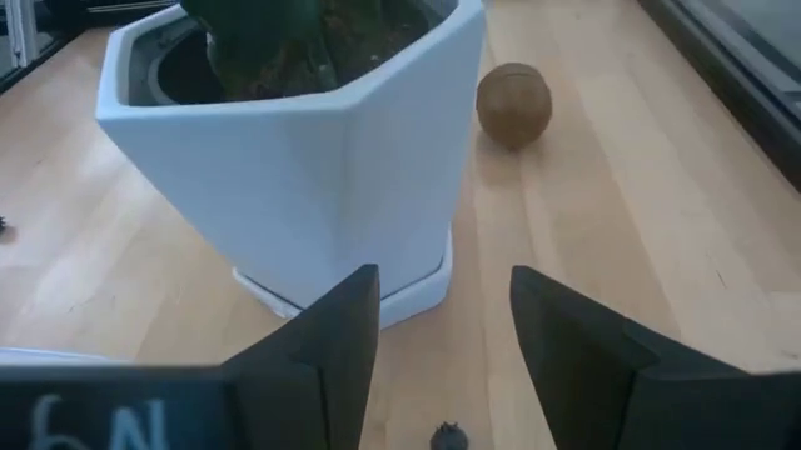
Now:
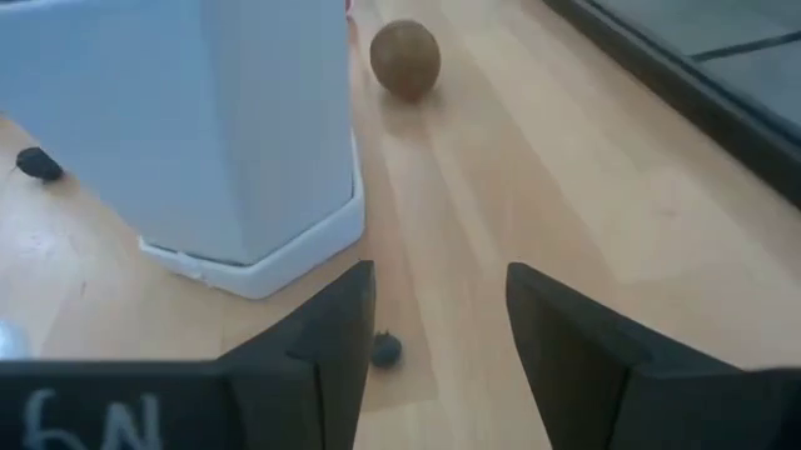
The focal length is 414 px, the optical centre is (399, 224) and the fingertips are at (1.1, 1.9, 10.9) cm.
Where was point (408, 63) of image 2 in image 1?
[517, 114]
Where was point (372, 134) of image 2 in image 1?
[467, 185]
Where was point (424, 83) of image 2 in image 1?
[530, 133]
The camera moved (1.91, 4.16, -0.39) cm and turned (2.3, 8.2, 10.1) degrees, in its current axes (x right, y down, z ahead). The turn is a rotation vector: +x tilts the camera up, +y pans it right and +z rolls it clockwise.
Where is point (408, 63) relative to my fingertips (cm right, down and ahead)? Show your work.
In image 1: (517, 114)
Lens distortion: small
Without the rotation = (517, 114) rotated by (-2.3, -8.2, -10.1) degrees = (436, 121)
Parallax in y = 121 - 63 = 58 px
Pixels from centre = 121 - 224 = -103 px
Depth = (focal length × move down - pixels from centre × move ahead) / parallax = (414 × 4.16 - (-103) × (-0.39)) / 58 = (1722.24 - 40.17) / 58 = 1682.07 / 58 = 29.0 cm
Right of the camera = (x - centre x) × depth / focal length = (408 - 399) × 29.0 / 414 = 0.6 cm
Down from the camera = (y - centre y) × depth / focal length = (63 - 224) × 29.0 / 414 = -11.3 cm
From the fingertips = (right, down, depth) - fingertips = (0.6, -11.3, 29.0) - (1.1, 1.9, 10.9) = (-0.5, -13.2, 18.1) cm
Between the fingers? no
